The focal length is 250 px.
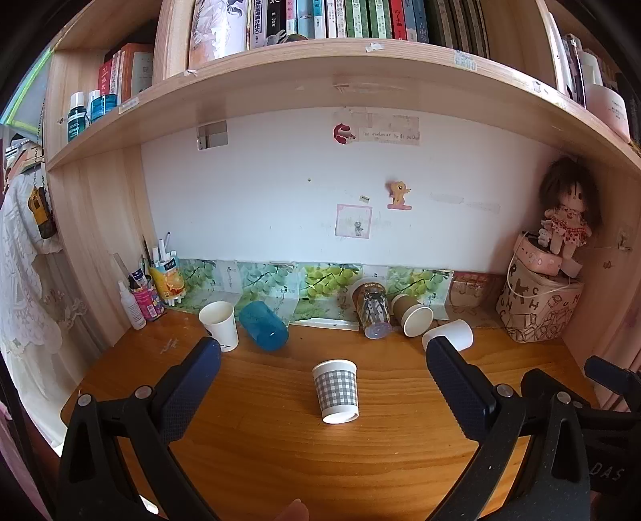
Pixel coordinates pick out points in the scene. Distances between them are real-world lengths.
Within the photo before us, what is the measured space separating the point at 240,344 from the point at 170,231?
38.3cm

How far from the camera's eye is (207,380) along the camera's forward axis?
0.091 meters

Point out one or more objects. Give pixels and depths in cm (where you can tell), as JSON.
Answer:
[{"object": "bench", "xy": [281, 461], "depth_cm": 27.1}, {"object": "brown paper cup", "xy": [413, 315], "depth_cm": 46.6}, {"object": "clear printed cup", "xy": [371, 313]}, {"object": "white mug", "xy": [449, 336]}, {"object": "blue tumbler", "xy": [263, 325], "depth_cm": 46.3}, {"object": "upright white cup", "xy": [220, 325], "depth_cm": 42.5}]

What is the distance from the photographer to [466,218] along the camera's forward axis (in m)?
0.465

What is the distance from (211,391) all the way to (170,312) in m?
0.307

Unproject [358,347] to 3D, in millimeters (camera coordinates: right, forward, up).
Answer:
(77, 477, -161)

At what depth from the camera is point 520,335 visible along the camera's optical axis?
415 mm

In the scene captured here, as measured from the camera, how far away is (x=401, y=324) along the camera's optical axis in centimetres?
48.7

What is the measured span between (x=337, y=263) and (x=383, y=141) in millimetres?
290

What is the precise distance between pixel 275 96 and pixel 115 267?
0.536 metres

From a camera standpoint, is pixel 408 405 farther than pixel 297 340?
No

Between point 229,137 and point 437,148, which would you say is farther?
point 229,137

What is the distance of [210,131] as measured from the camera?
453 millimetres

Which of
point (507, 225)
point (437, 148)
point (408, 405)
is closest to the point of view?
point (408, 405)

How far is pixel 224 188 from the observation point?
0.519 meters

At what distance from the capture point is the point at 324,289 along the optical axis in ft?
1.984

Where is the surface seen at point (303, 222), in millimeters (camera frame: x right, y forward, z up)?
(-38, 532, 100)

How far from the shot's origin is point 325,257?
564 mm
